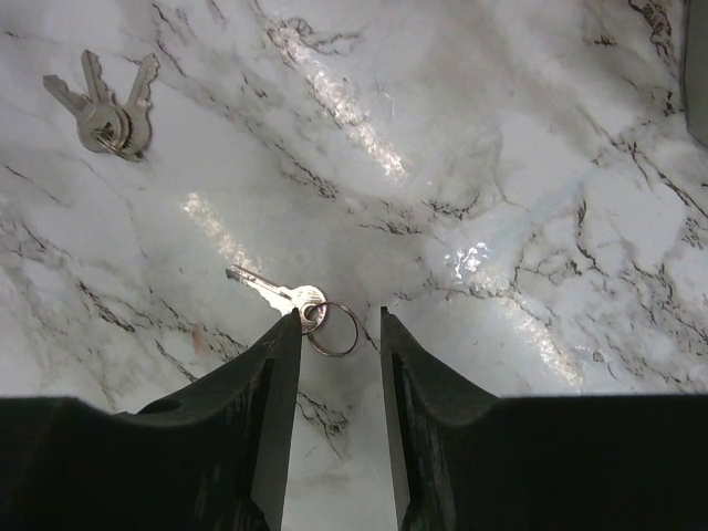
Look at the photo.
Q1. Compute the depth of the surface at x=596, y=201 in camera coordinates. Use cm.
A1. About 16.6 centimeters.

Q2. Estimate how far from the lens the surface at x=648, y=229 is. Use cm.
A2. About 16.6 centimeters.

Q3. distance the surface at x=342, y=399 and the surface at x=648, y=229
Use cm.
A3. About 13.8 centimeters.

